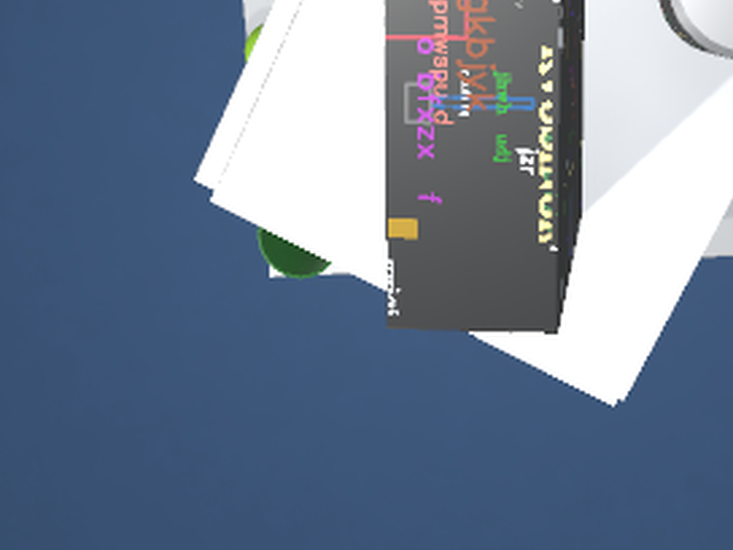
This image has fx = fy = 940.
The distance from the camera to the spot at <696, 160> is 50.3 cm.
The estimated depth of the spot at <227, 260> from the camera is 191.6 cm.
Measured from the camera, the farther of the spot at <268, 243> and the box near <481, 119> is the spot at <268, 243>.
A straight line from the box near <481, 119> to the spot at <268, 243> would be 73.0 cm long.
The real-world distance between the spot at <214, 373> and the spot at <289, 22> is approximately 149.5 cm.
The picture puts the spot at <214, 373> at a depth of 198.3 cm.
